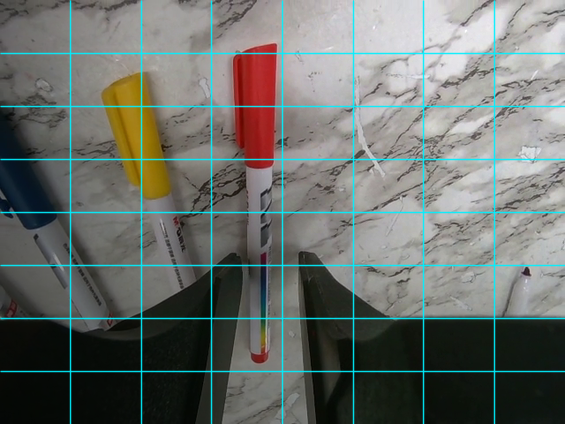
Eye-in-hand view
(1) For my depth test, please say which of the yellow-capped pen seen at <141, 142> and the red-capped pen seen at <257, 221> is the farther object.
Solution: The red-capped pen.
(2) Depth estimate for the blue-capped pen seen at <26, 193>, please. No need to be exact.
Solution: 12 cm.
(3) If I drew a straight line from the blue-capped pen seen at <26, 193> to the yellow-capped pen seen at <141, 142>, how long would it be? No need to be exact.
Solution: 4 cm.
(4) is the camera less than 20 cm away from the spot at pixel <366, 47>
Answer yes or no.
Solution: Yes.
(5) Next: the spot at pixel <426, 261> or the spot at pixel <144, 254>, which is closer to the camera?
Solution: The spot at pixel <144, 254>.
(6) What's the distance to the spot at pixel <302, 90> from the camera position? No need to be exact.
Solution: 13 cm.
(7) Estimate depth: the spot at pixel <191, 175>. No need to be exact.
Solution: 13 cm.
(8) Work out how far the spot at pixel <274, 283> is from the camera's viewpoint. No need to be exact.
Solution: 16 cm.
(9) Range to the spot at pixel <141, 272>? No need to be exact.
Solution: 15 cm.
